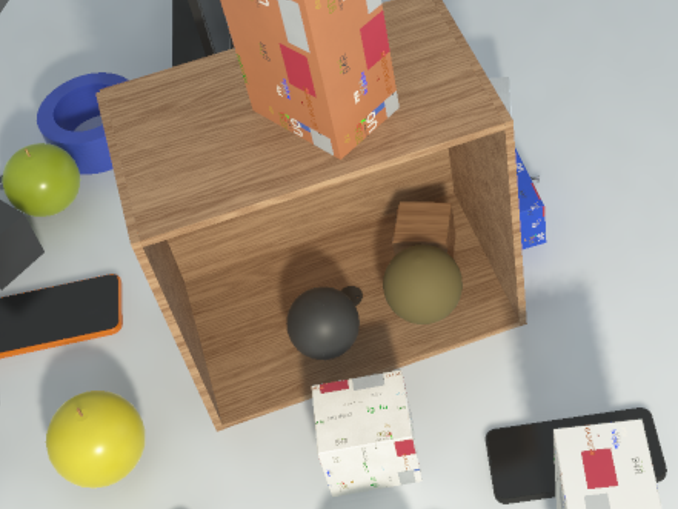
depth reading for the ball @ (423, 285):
104.0 cm
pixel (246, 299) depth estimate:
114.7 cm
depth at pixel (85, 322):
116.0 cm
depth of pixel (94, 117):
136.4 cm
